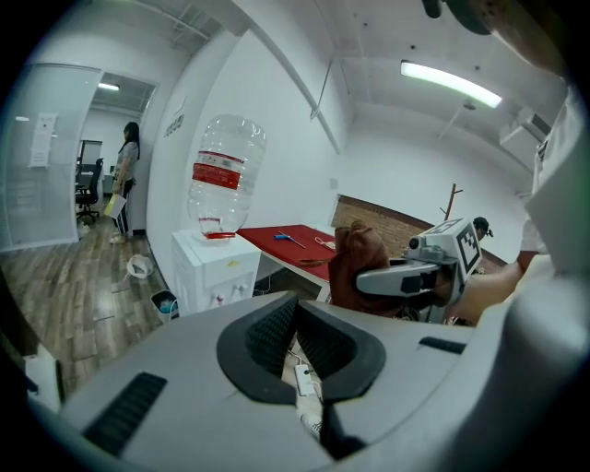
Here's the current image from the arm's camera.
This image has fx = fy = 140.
Which lies at the greater depth: the surface at (313,162) or the surface at (385,276)?

Farther: the surface at (313,162)

Which lies at the greater depth: the surface at (288,286) or the surface at (179,265)?

Farther: the surface at (288,286)

Which lies at the greater depth: the surface at (218,157) or the surface at (395,220)?

Farther: the surface at (395,220)

